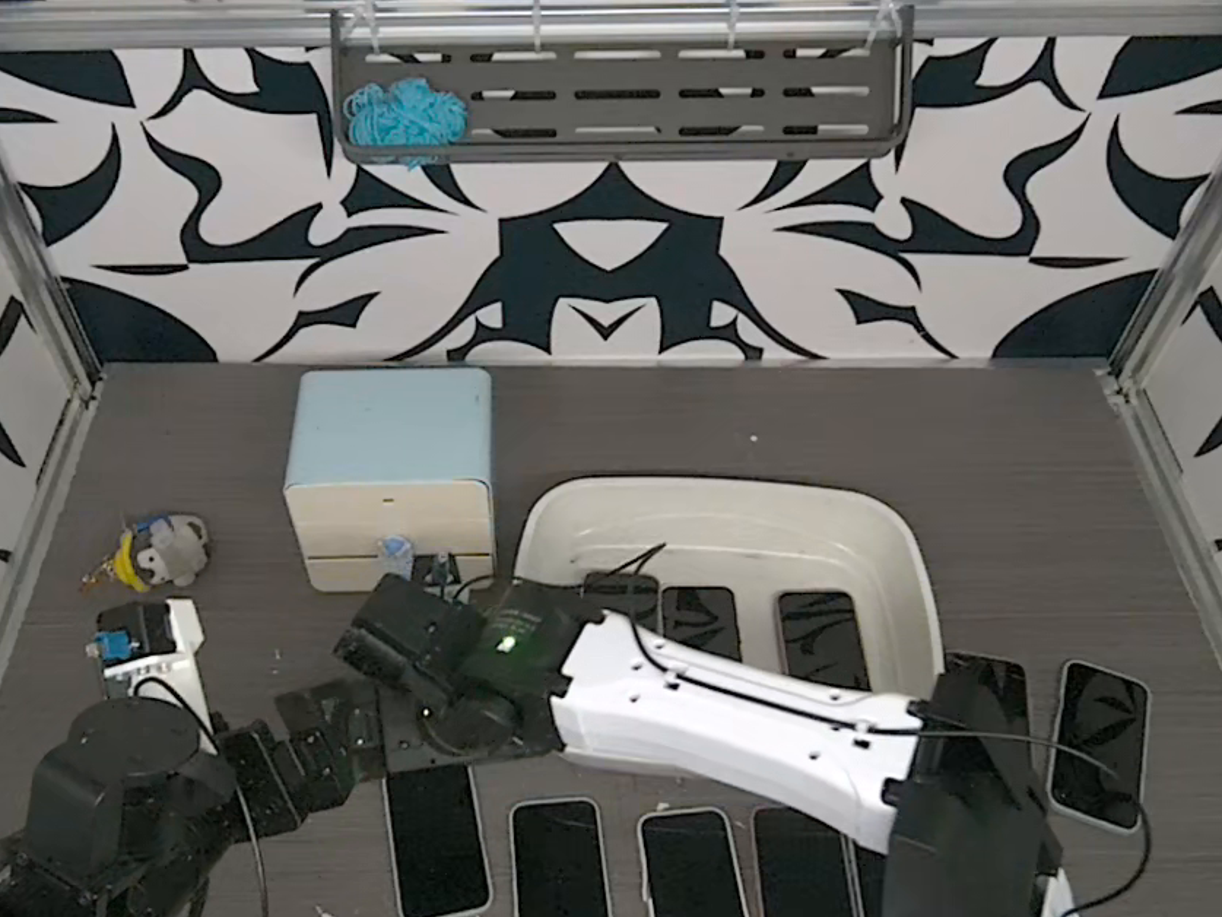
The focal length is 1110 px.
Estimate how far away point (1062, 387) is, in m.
1.239
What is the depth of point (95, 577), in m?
1.035
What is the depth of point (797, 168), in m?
1.082
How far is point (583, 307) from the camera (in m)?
1.209
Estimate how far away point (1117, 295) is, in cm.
118.9
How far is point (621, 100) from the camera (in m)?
0.953
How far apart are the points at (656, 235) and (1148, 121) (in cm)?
46.9
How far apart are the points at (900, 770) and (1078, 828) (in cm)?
50.1
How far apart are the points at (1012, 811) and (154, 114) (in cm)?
91.3
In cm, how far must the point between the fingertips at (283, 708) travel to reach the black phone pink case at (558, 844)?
29.5
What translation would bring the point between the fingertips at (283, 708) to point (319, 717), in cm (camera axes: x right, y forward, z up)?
4.2, -9.3, 1.4
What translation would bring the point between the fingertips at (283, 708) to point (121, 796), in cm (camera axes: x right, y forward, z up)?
-1.4, -22.8, 1.0
